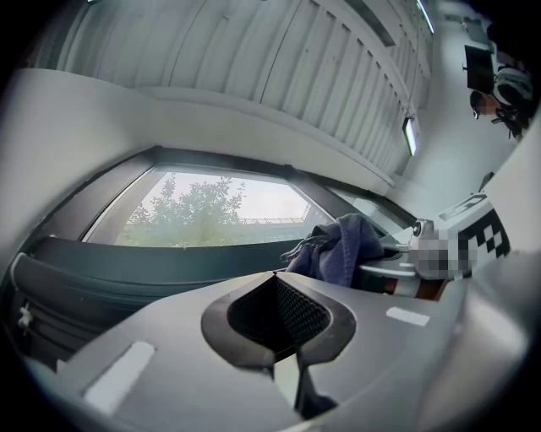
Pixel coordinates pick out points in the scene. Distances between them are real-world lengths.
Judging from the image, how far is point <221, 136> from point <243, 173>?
11.3 inches
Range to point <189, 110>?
21.2 inches
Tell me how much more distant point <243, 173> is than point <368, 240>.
29.3 inches
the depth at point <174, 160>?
24.4 inches
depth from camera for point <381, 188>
78.4 inches
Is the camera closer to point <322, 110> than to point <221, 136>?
nope
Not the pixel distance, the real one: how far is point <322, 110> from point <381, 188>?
74.9 inches
